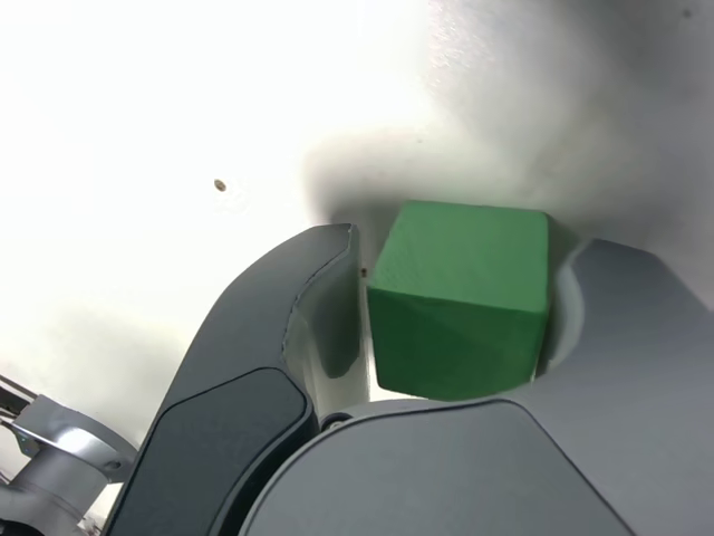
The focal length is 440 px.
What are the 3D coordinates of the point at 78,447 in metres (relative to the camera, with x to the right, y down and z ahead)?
(-0.232, 0.150, 0.363)

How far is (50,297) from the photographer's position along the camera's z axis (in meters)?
0.254

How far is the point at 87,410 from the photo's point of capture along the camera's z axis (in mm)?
362

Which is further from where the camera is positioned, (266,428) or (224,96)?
(224,96)

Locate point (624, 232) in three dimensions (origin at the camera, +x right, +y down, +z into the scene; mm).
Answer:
(73, -10, 117)

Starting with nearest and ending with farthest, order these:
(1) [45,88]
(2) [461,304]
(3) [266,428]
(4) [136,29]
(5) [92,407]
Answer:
(3) [266,428] < (2) [461,304] < (4) [136,29] < (1) [45,88] < (5) [92,407]

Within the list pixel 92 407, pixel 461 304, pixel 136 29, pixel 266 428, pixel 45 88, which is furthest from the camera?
pixel 92 407

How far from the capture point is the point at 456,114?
0.367ft

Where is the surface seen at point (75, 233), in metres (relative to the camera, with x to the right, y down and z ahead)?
(-0.132, -0.016, 0.204)

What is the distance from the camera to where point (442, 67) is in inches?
4.17

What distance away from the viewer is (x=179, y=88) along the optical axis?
0.134 metres

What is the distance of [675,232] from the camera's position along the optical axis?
0.369 feet

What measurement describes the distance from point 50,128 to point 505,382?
0.183 meters

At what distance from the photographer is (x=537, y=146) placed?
110mm

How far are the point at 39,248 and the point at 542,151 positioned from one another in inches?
9.44

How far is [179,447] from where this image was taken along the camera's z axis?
0.065m

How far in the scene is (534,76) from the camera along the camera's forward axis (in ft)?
0.330

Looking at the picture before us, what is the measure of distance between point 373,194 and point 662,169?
75 mm

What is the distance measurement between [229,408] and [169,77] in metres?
0.109

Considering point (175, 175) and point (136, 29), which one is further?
point (175, 175)

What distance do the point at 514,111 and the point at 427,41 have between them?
0.089 feet

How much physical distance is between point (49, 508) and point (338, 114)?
400 mm
